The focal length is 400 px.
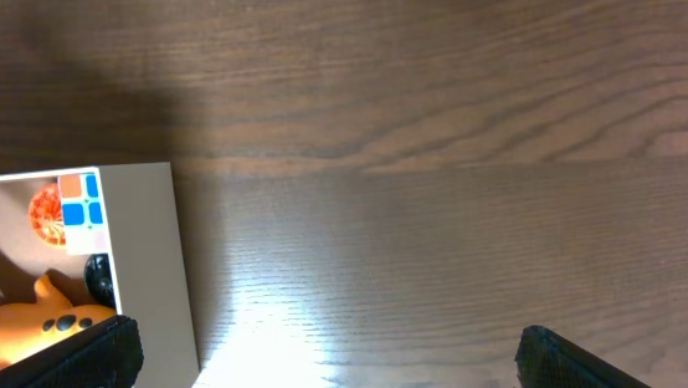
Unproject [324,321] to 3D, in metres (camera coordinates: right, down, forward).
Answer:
(-0.017, 0.107, 0.336)

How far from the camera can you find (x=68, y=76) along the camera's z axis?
31.8 cm

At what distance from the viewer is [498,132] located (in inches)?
12.69

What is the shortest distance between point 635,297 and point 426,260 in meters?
0.172

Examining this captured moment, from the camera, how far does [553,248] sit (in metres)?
0.331

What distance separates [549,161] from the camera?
32.4cm

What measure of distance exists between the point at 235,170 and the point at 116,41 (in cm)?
14.0

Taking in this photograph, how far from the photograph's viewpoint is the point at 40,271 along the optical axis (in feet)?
1.085

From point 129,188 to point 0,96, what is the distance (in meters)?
0.174

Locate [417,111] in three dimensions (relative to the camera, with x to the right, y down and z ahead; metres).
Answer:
(0.057, -0.065, 0.321)

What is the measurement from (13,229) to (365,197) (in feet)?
0.990

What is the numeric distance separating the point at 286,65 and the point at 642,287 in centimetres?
33.8

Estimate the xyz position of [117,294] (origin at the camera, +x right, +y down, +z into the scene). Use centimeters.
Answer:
(-13.6, 6.0, 23.3)

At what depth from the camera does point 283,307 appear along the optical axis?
1.099 ft

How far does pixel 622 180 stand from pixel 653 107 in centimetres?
5.9

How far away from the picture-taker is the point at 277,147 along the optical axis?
1.060 feet

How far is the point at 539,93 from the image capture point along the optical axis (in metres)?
0.320

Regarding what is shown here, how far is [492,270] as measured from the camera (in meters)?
0.332
